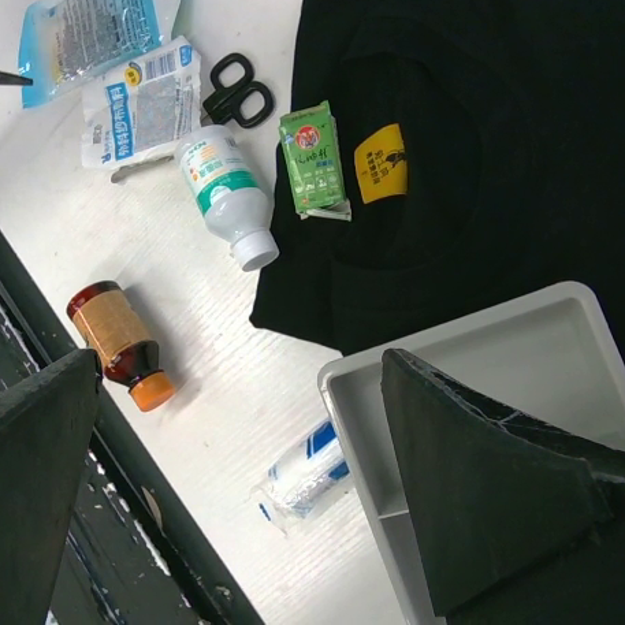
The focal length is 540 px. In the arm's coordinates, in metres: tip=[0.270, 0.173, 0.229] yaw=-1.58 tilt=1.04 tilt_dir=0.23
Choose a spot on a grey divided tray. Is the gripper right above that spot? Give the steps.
Grey divided tray: at (539, 352)
Spot straight below the gripper: (347, 356)
Gap right in the image ≈ 0.098 m
Gap up in the image ≈ 0.002 m
Image right, in the arm's axes = (cos(yaw), sin(yaw)) = (cos(-1.58), sin(-1.58)) = (-0.009, -1.000)
Image up, in the arm's axes = (-sin(yaw), cos(yaw)) = (1.000, -0.009)
Move = gap right × image right + gap up × image up = 0.098 × (-0.009, -1.000) + 0.002 × (1.000, -0.009) = (0.001, -0.098) m
Target = tip + move = (0.270, 0.173) + (0.001, -0.098) = (0.271, 0.075) m
Length of the move = √(0.001² + (-0.098)²) = 0.098 m
Lined up (within 0.02 m)? 0.098 ≥ 0.02, so no
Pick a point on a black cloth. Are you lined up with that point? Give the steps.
Black cloth: at (529, 84)
Spot straight below the gripper: (347, 356)
Gap right in the image ≈ 0.102 m
Gap up in the image ≈ 0.153 m
Image right, in the arm's axes = (cos(yaw), sin(yaw)) = (cos(-1.58), sin(-1.58)) = (-0.009, -1.000)
Image up, in the arm's axes = (-sin(yaw), cos(yaw)) = (1.000, -0.009)
Move = gap right × image right + gap up × image up = 0.102 × (-0.009, -1.000) + 0.153 × (1.000, -0.009) = (0.152, -0.103) m
Target = tip + move = (0.270, 0.173) + (0.152, -0.103) = (0.422, 0.070) m
Length of the move = √(0.152² + (-0.103)²) = 0.184 m
Lined up (within 0.02 m)? 0.184 ≥ 0.02, so no
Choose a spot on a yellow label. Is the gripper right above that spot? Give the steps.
Yellow label: at (380, 160)
Spot straight below the gripper: (347, 356)
Gap right in the image ≈ 0.018 m
Gap up in the image ≈ 0.116 m
Image right, in the arm's axes = (cos(yaw), sin(yaw)) = (cos(-1.58), sin(-1.58)) = (-0.009, -1.000)
Image up, in the arm's axes = (-sin(yaw), cos(yaw)) = (1.000, -0.009)
Move = gap right × image right + gap up × image up = 0.018 × (-0.009, -1.000) + 0.116 × (1.000, -0.009) = (0.116, -0.019) m
Target = tip + move = (0.270, 0.173) + (0.116, -0.019) = (0.386, 0.154) m
Length of the move = √(0.116² + (-0.019)²) = 0.118 m
Lined up (within 0.02 m)? 0.118 ≥ 0.02, so no
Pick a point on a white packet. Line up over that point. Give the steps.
White packet: at (141, 105)
Spot straight below the gripper: (347, 356)
Gap right in the image ≈ -0.165 m
Gap up in the image ≈ 0.193 m
Image right, in the arm's axes = (cos(yaw), sin(yaw)) = (cos(-1.58), sin(-1.58)) = (-0.009, -1.000)
Image up, in the arm's axes = (-sin(yaw), cos(yaw)) = (1.000, -0.009)
Move = gap right × image right + gap up × image up = -0.165 × (-0.009, -1.000) + 0.193 × (1.000, -0.009) = (0.194, 0.163) m
Target = tip + move = (0.270, 0.173) + (0.194, 0.163) = (0.464, 0.336) m
Length of the move = √(0.194² + 0.163²) = 0.253 m
Lined up to begin with (within 0.02 m)? 0.253 ≥ 0.02, so no
